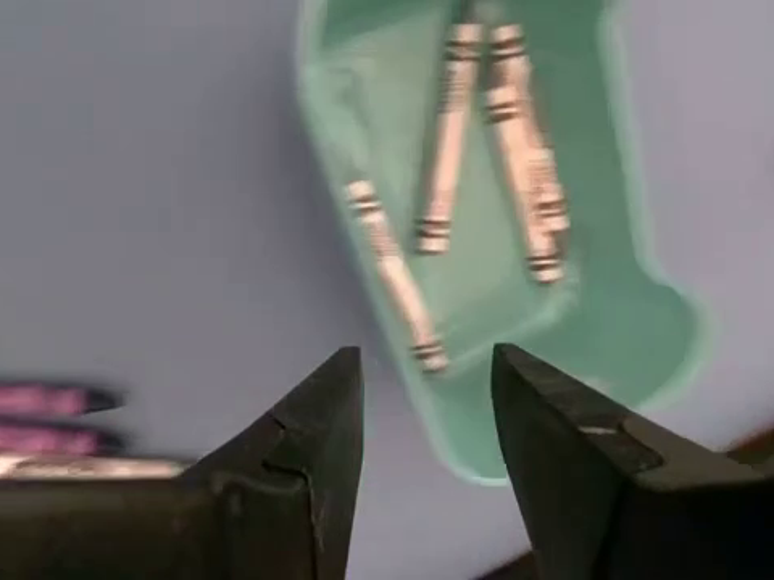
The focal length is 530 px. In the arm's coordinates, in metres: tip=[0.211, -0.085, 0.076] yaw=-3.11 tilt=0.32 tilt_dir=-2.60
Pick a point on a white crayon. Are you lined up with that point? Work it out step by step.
White crayon: pixel (394, 268)
Spot straight below the gripper: (336, 292)
Offset right in the image ≈ 0.019 m
Offset up in the image ≈ 0.008 m
Image right, in the arm's axes = (cos(yaw), sin(yaw)) = (cos(-3.11), sin(-3.11)) = (-1.000, -0.032)
Image up, in the arm's axes = (-sin(yaw), cos(yaw)) = (0.032, -1.000)
Move = offset right × image right + offset up × image up = 0.019 × (-1.000, -0.032) + 0.008 × (0.032, -1.000) = (-0.019, -0.009) m
Target = tip + move = (0.211, -0.085) + (-0.019, -0.009) = (0.192, -0.094) m
Distance to move = √((-0.019)² + (-0.009)²) = 0.021 m
Lined up (within 0.02 m)? 0.021 ≥ 0.02, so no
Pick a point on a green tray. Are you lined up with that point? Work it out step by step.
Green tray: pixel (608, 323)
Spot straight below the gripper: (336, 292)
Offset right in the image ≈ 0.104 m
Offset up in the image ≈ -0.014 m
Image right, in the arm's axes = (cos(yaw), sin(yaw)) = (cos(-3.11), sin(-3.11)) = (-1.000, -0.032)
Image up, in the arm's axes = (-sin(yaw), cos(yaw)) = (0.032, -1.000)
Move = offset right × image right + offset up × image up = 0.104 × (-1.000, -0.032) + (-0.014) × (0.032, -1.000) = (-0.104, 0.011) m
Target = tip + move = (0.211, -0.085) + (-0.104, 0.011) = (0.107, -0.074) m
Distance to move = √((-0.104)² + 0.011²) = 0.105 m
Lined up (within 0.02 m)? 0.105 ≥ 0.02, so no
